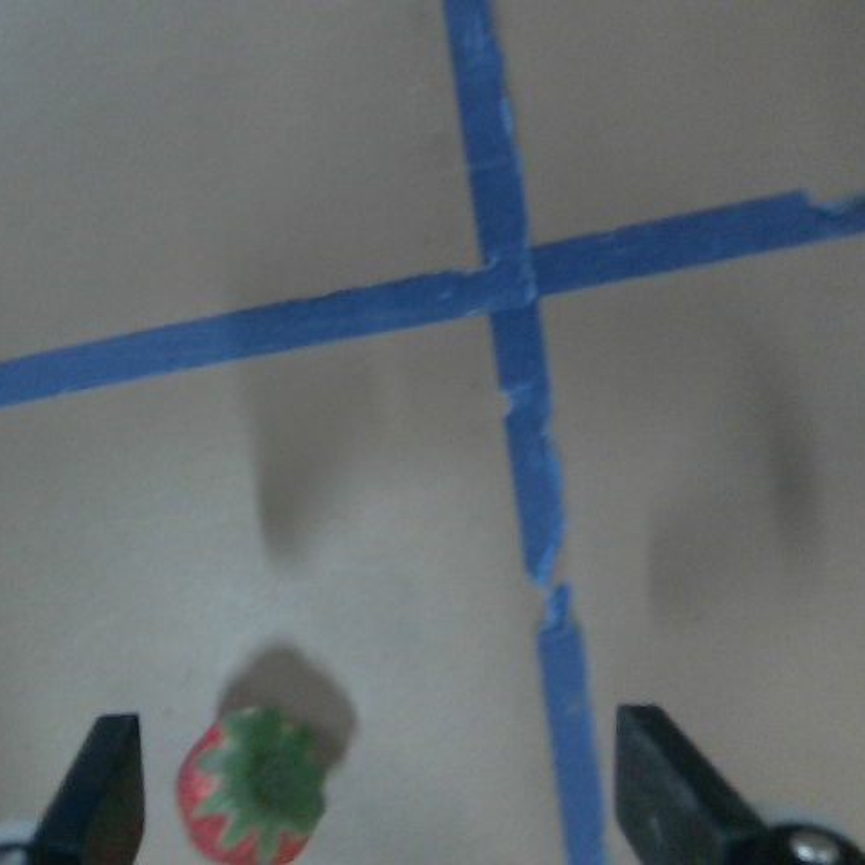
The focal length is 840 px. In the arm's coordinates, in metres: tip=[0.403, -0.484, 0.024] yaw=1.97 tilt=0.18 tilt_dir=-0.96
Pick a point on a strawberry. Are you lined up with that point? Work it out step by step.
Strawberry: pixel (251, 790)
Going straight down, the gripper lands at: (387, 675)
Error right in the picture ≈ -0.027 m
Error up in the picture ≈ -0.019 m
Picture right, in the arm's axes = (cos(yaw), sin(yaw)) = (cos(1.97), sin(1.97)) = (-0.389, 0.921)
Picture up, in the arm's axes = (-sin(yaw), cos(yaw)) = (-0.921, -0.389)
Move = error right · picture right + error up · picture up = -0.027 · (-0.389, 0.921) + (-0.019) · (-0.921, -0.389) = (0.028, -0.017) m
Target = tip + move = (0.403, -0.484) + (0.028, -0.017) = (0.431, -0.501) m
Length of the move = √(0.028² + (-0.017)²) = 0.033 m
Lined up (within 0.02 m)? 0.033 ≥ 0.02, so no
